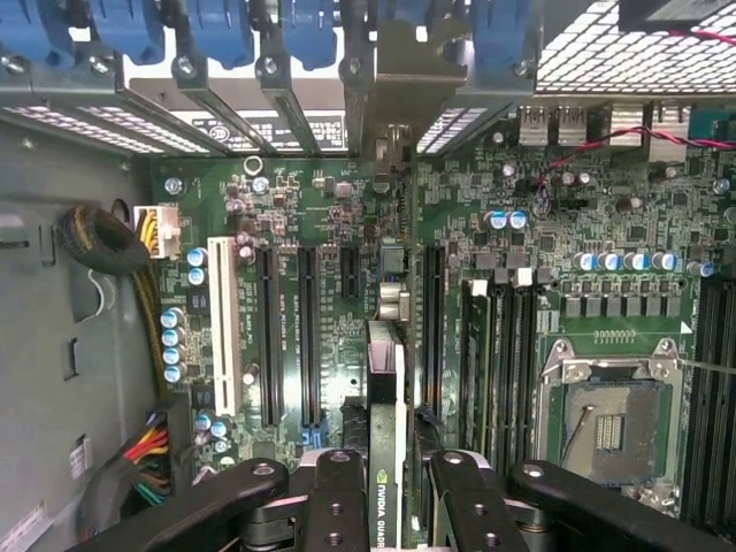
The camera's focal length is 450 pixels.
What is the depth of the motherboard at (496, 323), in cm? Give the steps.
Real span ≈ 27.4 cm
Edge pixels: (162, 308), (696, 332)
Span in the image = √((696 − 162)² + (332 − 308)²) = 535 px
Distance = focal length × real span ÷ span in the image = 450 × 27.4 ÷ 535 = 23.0 cm
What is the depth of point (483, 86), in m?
0.11
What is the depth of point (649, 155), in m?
0.19
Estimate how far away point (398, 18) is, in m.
0.10
